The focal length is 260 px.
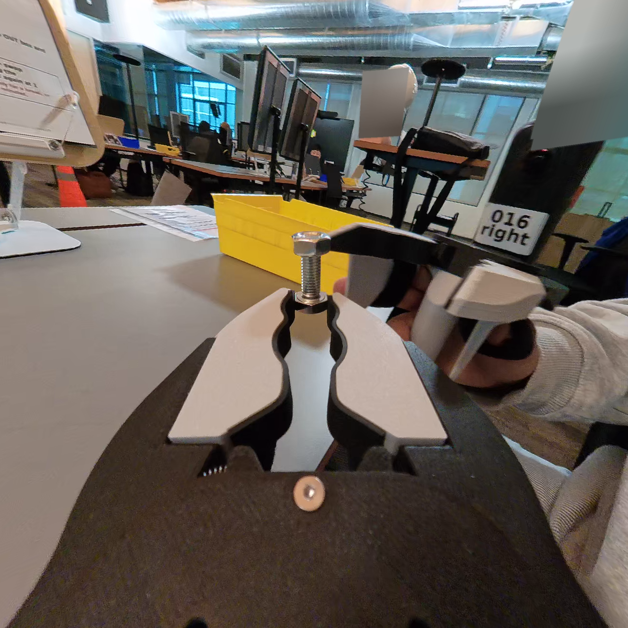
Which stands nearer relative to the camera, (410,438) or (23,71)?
(410,438)

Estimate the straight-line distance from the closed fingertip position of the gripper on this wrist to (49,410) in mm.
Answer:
200

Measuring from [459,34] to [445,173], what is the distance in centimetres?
407.0

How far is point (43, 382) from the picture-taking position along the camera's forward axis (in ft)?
0.657

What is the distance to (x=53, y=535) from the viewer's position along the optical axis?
5.06 inches

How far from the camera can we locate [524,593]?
0.127ft

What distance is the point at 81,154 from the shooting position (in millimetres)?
379

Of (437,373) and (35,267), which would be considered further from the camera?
(35,267)

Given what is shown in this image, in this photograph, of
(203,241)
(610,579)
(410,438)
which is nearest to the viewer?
(410,438)

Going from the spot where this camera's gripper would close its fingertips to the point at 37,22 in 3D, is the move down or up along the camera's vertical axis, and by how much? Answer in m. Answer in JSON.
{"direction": "up", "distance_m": 0.362}

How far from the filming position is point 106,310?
11.48 inches

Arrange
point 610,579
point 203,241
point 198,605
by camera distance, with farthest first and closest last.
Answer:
point 203,241 > point 610,579 > point 198,605

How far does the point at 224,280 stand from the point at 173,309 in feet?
0.352

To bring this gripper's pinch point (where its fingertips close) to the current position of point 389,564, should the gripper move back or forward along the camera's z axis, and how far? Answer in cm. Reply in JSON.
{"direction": "back", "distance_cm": 10.3}

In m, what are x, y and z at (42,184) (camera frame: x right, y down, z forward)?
(-3.811, -1.808, 3.692)

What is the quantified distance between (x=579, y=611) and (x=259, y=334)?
9.1cm

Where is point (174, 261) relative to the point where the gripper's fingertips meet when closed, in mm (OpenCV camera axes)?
(-233, -79, 298)

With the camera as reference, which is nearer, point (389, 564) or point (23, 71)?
point (389, 564)

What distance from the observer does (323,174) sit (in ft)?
13.660

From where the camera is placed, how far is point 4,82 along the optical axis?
0.308m

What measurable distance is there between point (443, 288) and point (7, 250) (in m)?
0.546

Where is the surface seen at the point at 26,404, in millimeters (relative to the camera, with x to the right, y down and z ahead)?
(-199, 63, 183)

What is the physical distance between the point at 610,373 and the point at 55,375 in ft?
1.442

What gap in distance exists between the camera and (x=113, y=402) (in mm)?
196

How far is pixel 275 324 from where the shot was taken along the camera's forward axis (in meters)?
0.102

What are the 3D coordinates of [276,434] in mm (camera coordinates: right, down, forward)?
(-11, 34, 74)

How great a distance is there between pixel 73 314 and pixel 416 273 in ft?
1.106
